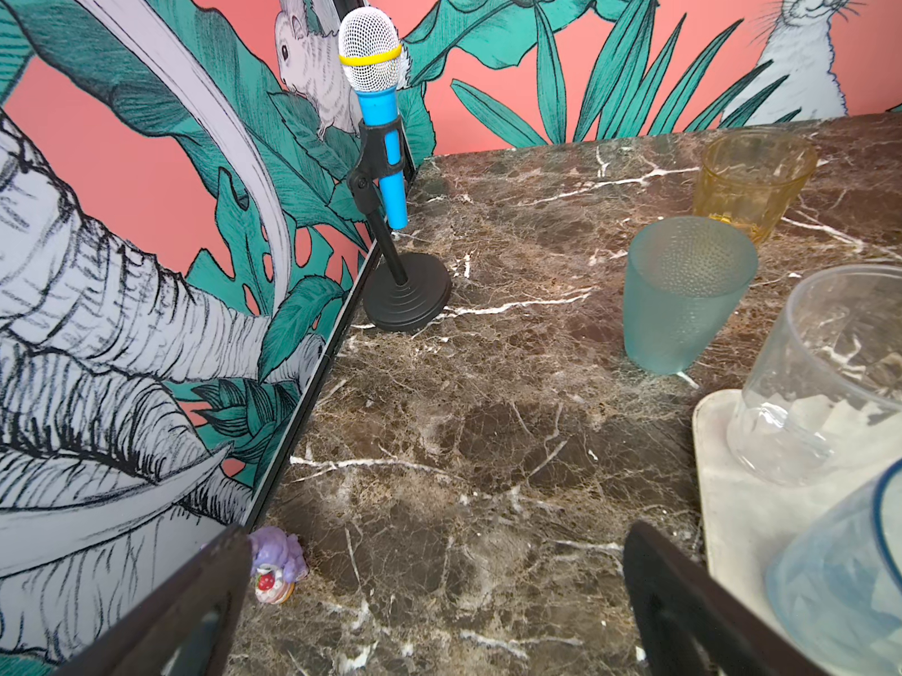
Should you shift left or right to be lined up with the tall blue-grey translucent tumbler at x=694, y=261?
=> That's right.
I'm trying to aim at the small purple toy at x=281, y=566 — tell me the sideways and up/down shift. No need to be exact.
=> You'd go 117mm to the left and 205mm down.
In gripper-forward terms, how far away is the tall blue-grey translucent tumbler at x=694, y=261 from the tips? No need to be exact.
=> 197mm or so.
How far above or below the gripper's pointing line does the tall blue-grey translucent tumbler at x=694, y=261 sit in the in-hand camera? No need to be exact.
=> 5mm up relative to the gripper axis.
